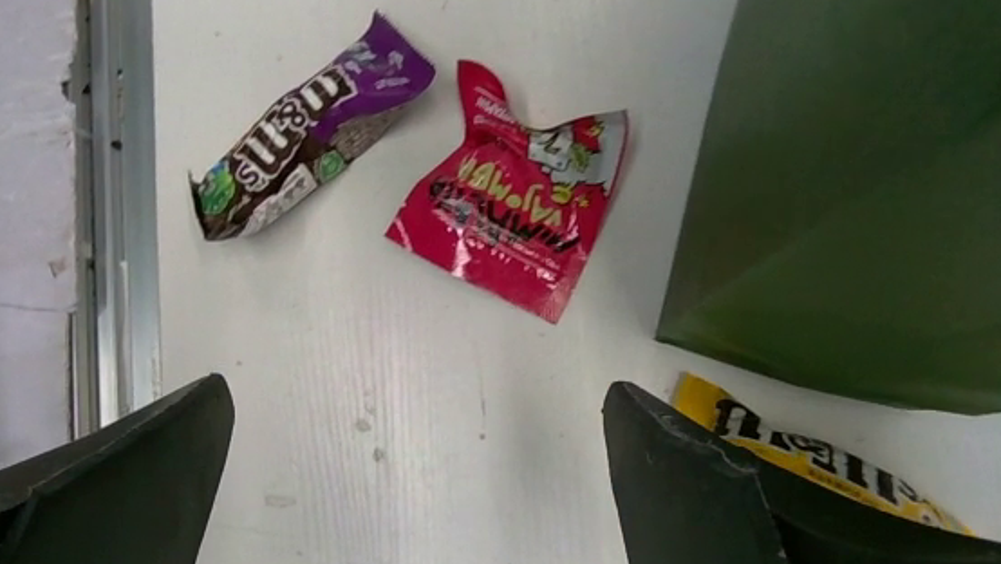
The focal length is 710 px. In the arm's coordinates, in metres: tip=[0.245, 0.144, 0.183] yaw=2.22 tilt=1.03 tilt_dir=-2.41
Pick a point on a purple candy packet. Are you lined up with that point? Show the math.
Purple candy packet: at (322, 127)
Spot straight below the gripper: (479, 410)
Error right in the picture ≈ -0.069 m
Error up in the picture ≈ 0.127 m
Picture right, in the arm's axes = (cos(yaw), sin(yaw)) = (cos(2.22), sin(2.22)) = (-0.605, 0.797)
Picture up, in the arm's axes = (-sin(yaw), cos(yaw)) = (-0.797, -0.605)
Move = error right * picture right + error up * picture up = -0.069 * (-0.605, 0.797) + 0.127 * (-0.797, -0.605) = (-0.059, -0.132) m
Goal = tip + move = (0.245, 0.144) + (-0.059, -0.132) = (0.186, 0.012) m
Length of the move = sqrt((-0.059)^2 + (-0.132)^2) = 0.145 m
Lined up (within 0.02 m)? 0.145 >= 0.02, so no
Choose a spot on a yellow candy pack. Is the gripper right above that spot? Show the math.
Yellow candy pack: at (824, 463)
Spot straight below the gripper: (479, 410)
Error right in the picture ≈ 0.132 m
Error up in the picture ≈ -0.019 m
Picture right, in the arm's axes = (cos(yaw), sin(yaw)) = (cos(2.22), sin(2.22)) = (-0.605, 0.797)
Picture up, in the arm's axes = (-sin(yaw), cos(yaw)) = (-0.797, -0.605)
Move = error right * picture right + error up * picture up = 0.132 * (-0.605, 0.797) + (-0.019) * (-0.797, -0.605) = (-0.065, 0.117) m
Goal = tip + move = (0.245, 0.144) + (-0.065, 0.117) = (0.180, 0.261) m
Length of the move = sqrt((-0.065)^2 + 0.117^2) = 0.134 m
Lined up (within 0.02 m)? 0.134 >= 0.02, so no
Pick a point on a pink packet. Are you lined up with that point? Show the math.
Pink packet: at (510, 210)
Spot straight below the gripper: (479, 410)
Error right in the picture ≈ 0.014 m
Error up in the picture ≈ 0.090 m
Picture right, in the arm's axes = (cos(yaw), sin(yaw)) = (cos(2.22), sin(2.22)) = (-0.605, 0.797)
Picture up, in the arm's axes = (-sin(yaw), cos(yaw)) = (-0.797, -0.605)
Move = error right * picture right + error up * picture up = 0.014 * (-0.605, 0.797) + 0.090 * (-0.797, -0.605) = (-0.080, -0.043) m
Goal = tip + move = (0.245, 0.144) + (-0.080, -0.043) = (0.165, 0.101) m
Length of the move = sqrt((-0.080)^2 + (-0.043)^2) = 0.091 m
Lined up (within 0.02 m)? 0.091 >= 0.02, so no
